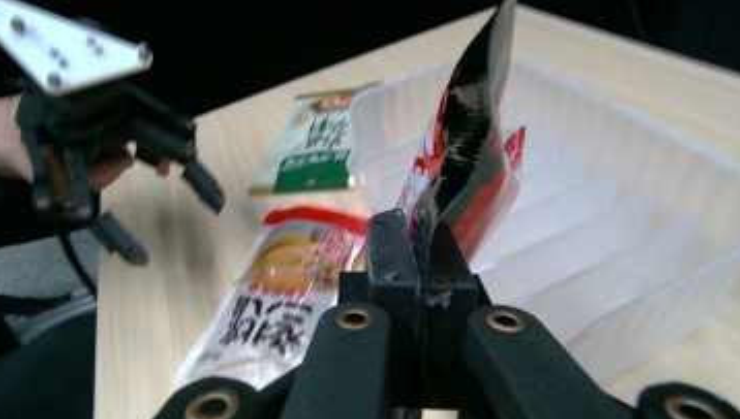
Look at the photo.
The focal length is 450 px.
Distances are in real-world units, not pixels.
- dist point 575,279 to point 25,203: 135.1 centimetres
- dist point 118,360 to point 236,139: 27.4 centimetres
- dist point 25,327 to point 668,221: 149.2 centimetres
